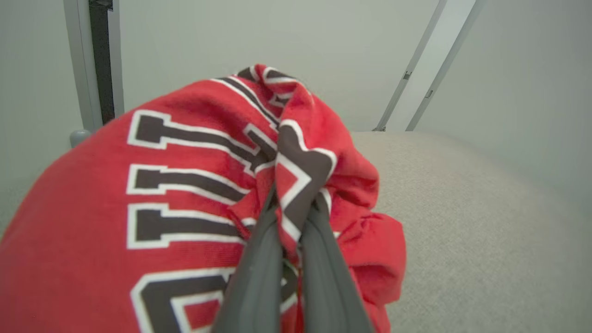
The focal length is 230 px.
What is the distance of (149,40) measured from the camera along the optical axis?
426 mm

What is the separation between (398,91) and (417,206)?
3.093 feet

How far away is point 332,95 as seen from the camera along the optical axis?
823 millimetres

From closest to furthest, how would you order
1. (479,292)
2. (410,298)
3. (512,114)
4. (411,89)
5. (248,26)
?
(410,298) < (479,292) < (248,26) < (512,114) < (411,89)

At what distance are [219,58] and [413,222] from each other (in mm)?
515

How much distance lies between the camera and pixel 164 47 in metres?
0.447

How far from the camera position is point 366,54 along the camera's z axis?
80.2 centimetres

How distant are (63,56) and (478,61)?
120.0cm

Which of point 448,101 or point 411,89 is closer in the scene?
point 448,101

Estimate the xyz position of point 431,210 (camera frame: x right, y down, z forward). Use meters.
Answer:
(0.181, 0.061, 0.296)

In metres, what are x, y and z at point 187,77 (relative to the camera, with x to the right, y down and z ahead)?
(-0.242, -0.198, 0.505)

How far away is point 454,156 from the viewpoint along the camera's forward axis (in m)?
0.522

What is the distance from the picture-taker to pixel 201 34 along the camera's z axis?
47.3cm

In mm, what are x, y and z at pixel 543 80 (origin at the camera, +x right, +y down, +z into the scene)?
(772, -263, 656)

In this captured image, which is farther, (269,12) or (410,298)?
(269,12)

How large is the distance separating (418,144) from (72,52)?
2.303ft

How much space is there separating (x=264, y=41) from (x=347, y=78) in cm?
37.2

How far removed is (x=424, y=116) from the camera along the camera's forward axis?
1070 mm

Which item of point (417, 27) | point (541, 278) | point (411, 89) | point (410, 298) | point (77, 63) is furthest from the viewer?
point (411, 89)

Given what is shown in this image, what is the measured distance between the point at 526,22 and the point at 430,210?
0.865 metres

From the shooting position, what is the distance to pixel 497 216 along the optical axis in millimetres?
333

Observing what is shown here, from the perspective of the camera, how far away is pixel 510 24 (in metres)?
0.723

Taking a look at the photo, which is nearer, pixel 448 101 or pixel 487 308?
pixel 487 308
